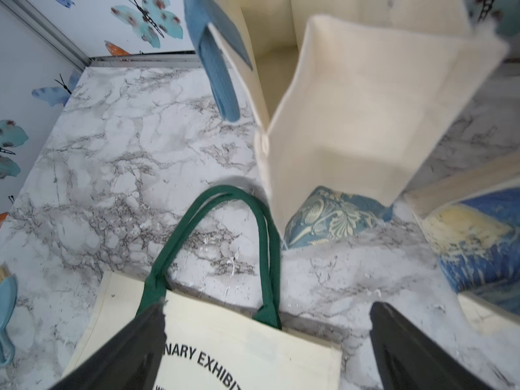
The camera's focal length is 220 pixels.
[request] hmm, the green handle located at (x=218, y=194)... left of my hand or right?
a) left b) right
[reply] a)
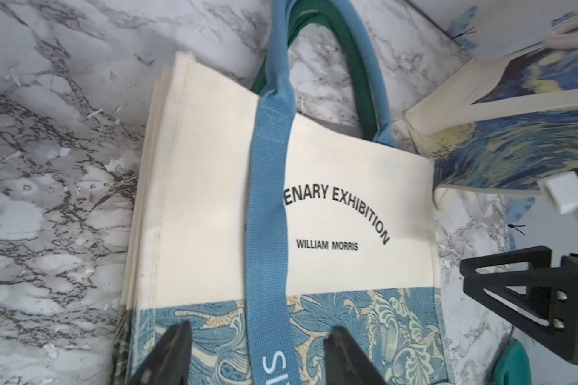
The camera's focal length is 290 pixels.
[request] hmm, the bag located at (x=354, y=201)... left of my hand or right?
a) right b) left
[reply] a)
